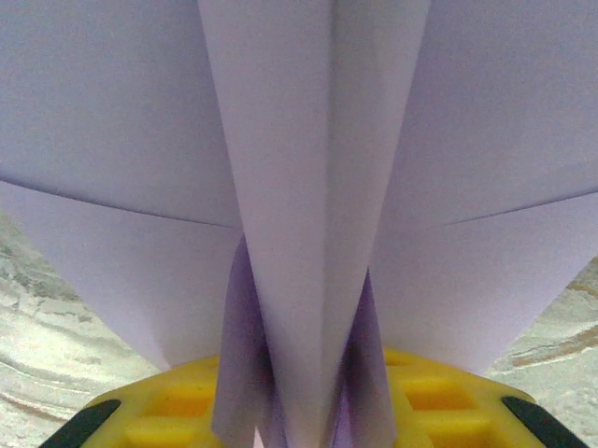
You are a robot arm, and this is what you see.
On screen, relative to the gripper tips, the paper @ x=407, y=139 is higher.
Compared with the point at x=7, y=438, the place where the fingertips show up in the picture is higher.
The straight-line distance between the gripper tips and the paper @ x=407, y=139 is 2.3 inches.
